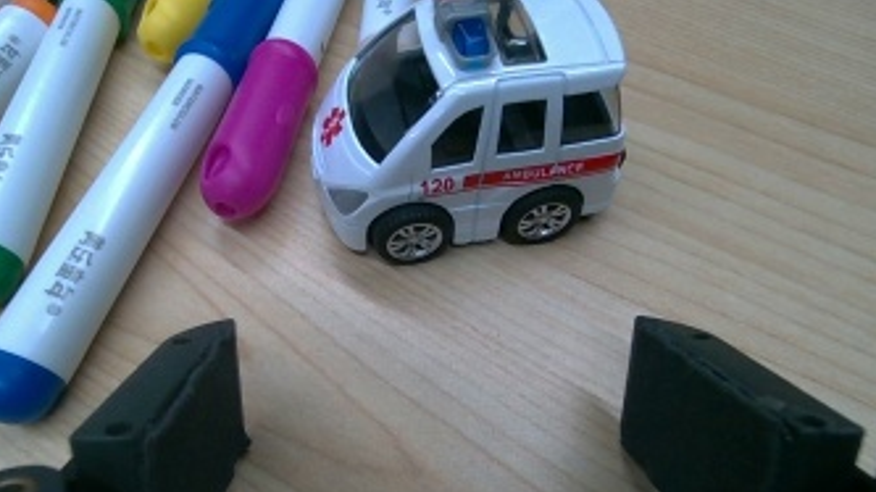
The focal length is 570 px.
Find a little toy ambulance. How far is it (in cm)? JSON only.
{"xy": [469, 151], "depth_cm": 10.5}
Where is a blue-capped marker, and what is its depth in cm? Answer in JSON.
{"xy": [48, 324], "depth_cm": 10.1}
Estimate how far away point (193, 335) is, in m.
0.083
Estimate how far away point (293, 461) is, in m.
0.102
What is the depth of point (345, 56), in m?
0.159
